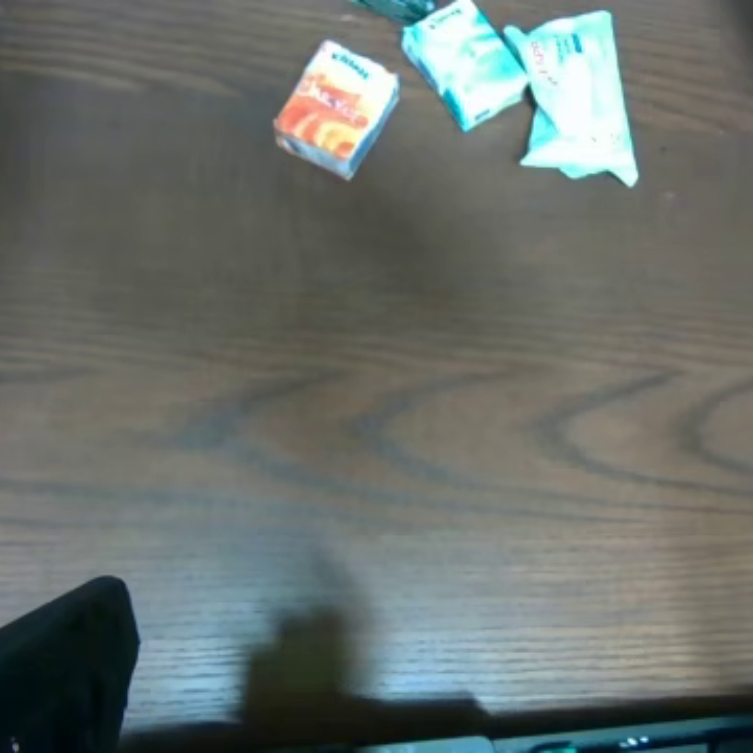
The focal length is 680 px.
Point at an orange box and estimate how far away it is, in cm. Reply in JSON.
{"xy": [348, 93], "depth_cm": 42.1}
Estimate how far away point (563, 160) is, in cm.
44.3
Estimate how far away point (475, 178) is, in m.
0.46
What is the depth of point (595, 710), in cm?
39.8
